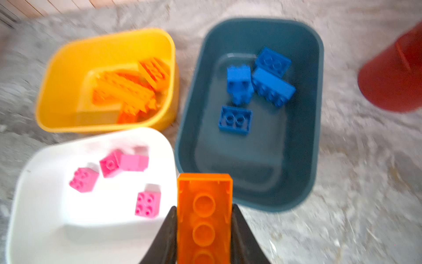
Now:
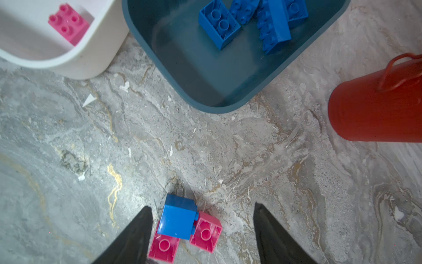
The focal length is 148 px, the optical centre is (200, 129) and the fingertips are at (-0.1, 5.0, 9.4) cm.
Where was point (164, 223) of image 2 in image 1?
out of view
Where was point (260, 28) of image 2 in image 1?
[262, 95]
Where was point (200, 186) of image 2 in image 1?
[323, 262]
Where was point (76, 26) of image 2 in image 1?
[152, 203]
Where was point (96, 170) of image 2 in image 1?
out of view
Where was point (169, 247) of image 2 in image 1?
out of view
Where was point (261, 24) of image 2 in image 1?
[262, 93]
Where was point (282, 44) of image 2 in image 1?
[291, 95]
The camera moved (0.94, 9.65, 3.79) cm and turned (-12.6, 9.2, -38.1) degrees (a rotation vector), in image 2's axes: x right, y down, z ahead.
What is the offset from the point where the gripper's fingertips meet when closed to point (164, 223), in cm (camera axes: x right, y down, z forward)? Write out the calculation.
Match in image 1: out of view, so can't triangulate
Estimated depth ≈ 17.0 cm
Right of the camera ≈ -4.1 cm
Down from the camera ≈ 10.1 cm
Offset = (right, down, depth) − fingertips = (-4.1, 10.1, 17.0) − (-0.1, 5.0, 9.4) = (-4.0, 5.1, 7.6) cm
Between the fingers? no
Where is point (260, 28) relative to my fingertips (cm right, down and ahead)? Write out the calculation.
Match in image 1: (262, 95)
Lens distortion: small
Corrected for the turn = (262, 95) rotated by (12.6, -9.2, 38.1) degrees = (257, 103)
Disparity in y = 103 − 28 = 75 px
Pixels from centre = 103 − 129 = -26 px
Depth = (focal length × move down − pixels from centre × move ahead) / disparity = (148 × 9.65 − (-26) × 3.79) / 75 = (1428.2 − (-98.54)) / 75 = 1526.74 / 75 = 20.4 cm
Right of the camera ≈ 8.3 cm
Down from the camera ≈ -13.2 cm
Offset = (right, down, depth) − fingertips = (8.3, -13.2, 20.4) − (-0.1, 5.0, 9.4) = (8.4, -18.2, 11.0) cm
Between the fingers? no
